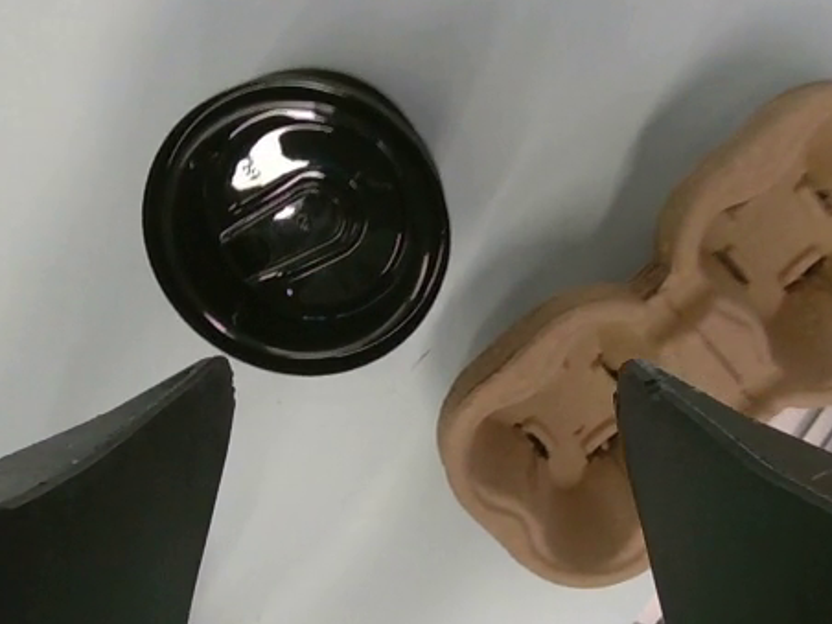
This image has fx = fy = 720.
Input: Please tell me the depth of the brown pulp carrier as seen from the camera. Reply in plain English.
Output: Looks like 0.253 m.
Input: What distance is the glossy black sip lid from the camera at? Reply in plain English.
Output: Looks like 0.223 m.
Input: Looking at the glossy black sip lid, how wide is it? Reply in plain English.
Output: My estimate is 0.089 m.
Input: Measure how far the brown pulp carrier at (715,323) and the glossy black sip lid at (297,221) are from each other. Reply in plain English.
Output: Straight line: 0.148 m.
